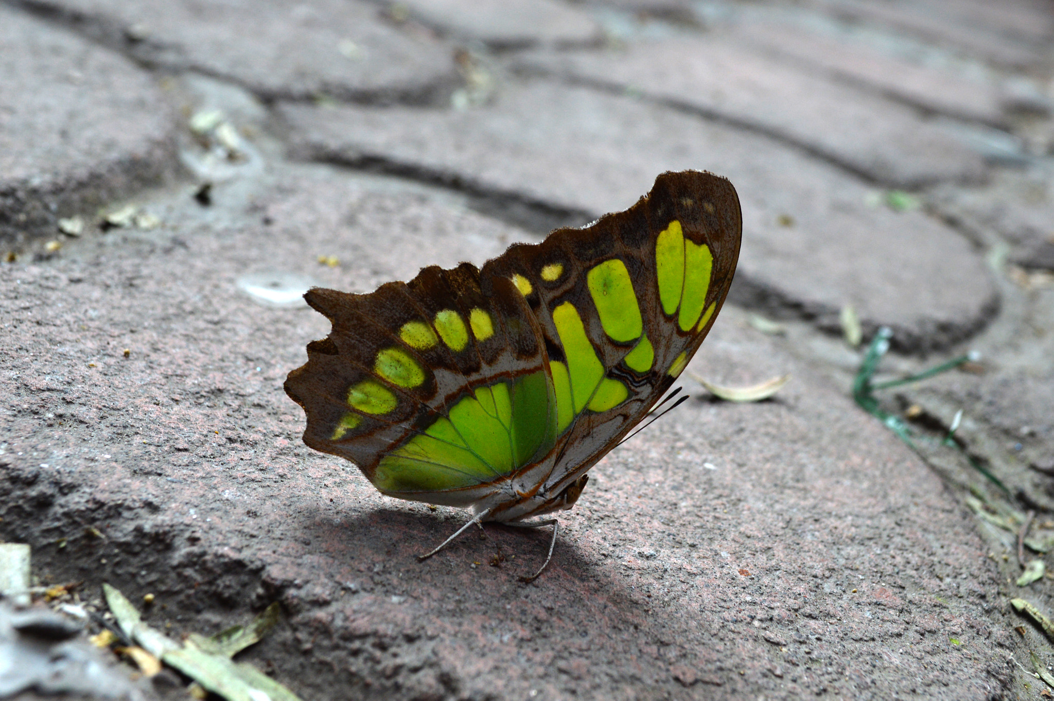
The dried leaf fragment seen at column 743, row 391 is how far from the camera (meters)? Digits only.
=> 0.214
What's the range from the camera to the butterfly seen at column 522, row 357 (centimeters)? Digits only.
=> 17.2
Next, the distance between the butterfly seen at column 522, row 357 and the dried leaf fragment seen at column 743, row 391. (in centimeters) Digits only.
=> 5.5
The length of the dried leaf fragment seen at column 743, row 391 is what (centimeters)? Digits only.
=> 1.5
